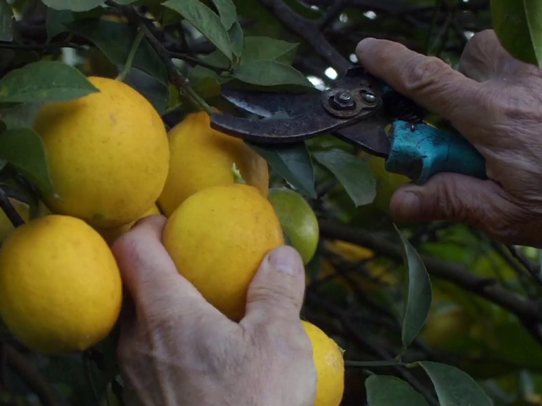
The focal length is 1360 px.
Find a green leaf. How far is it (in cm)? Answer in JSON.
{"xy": [38, 84], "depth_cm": 61.9}
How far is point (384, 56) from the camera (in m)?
0.754
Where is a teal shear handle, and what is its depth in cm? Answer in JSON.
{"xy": [430, 153], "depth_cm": 74.6}
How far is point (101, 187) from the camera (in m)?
0.635
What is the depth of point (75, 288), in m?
0.622
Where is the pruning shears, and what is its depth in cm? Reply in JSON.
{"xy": [355, 126], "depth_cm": 74.6}
